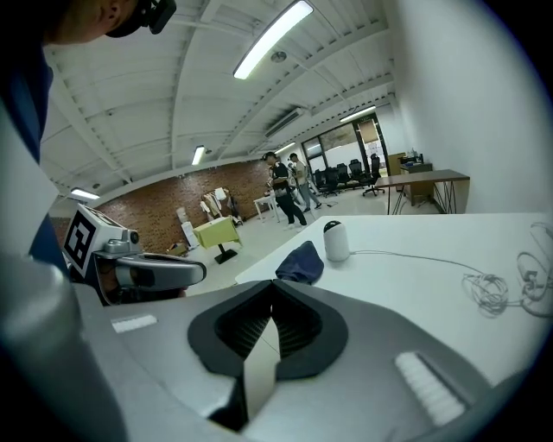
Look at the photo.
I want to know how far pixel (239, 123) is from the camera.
116.4 in or so.

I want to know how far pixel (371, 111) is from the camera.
121.8 in or so.

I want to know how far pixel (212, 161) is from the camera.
177.3 in or so.

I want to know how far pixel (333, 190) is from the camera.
188.1 in or so.

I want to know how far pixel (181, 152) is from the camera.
123.1 in or so.

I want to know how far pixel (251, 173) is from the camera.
215.3 in or so.

